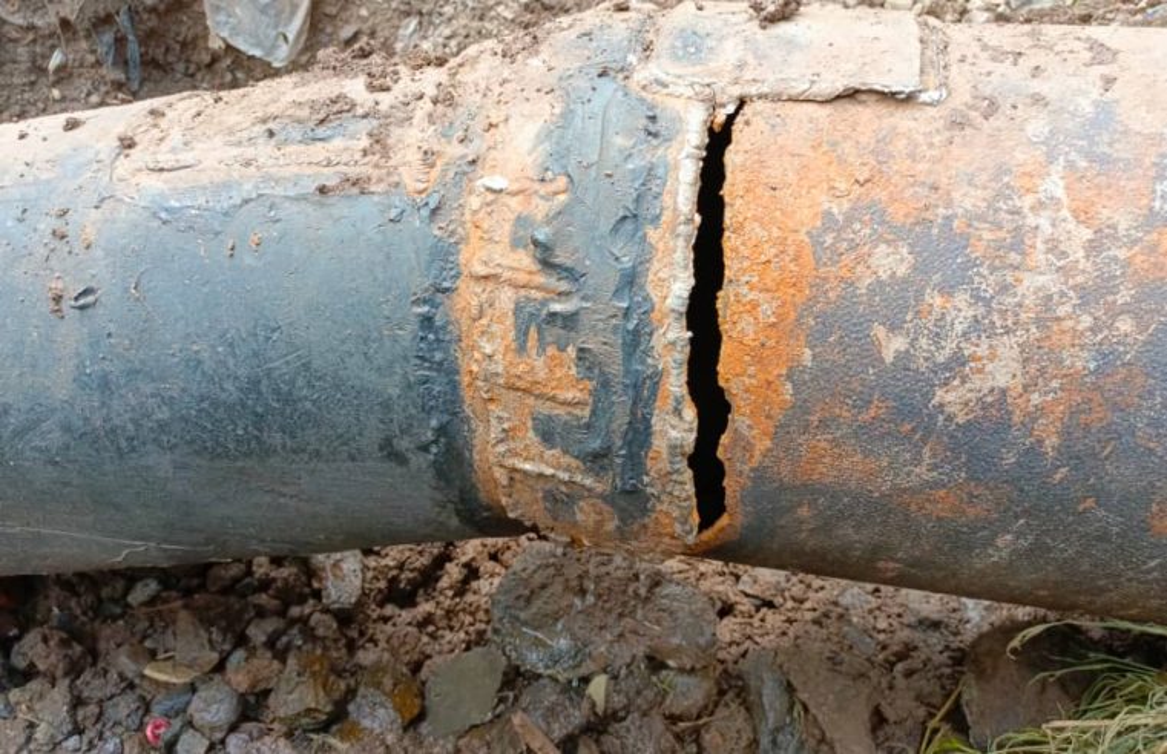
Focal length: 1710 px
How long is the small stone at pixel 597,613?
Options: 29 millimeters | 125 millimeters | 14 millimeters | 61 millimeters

125 millimeters

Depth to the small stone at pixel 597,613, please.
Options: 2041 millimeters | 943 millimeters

943 millimeters

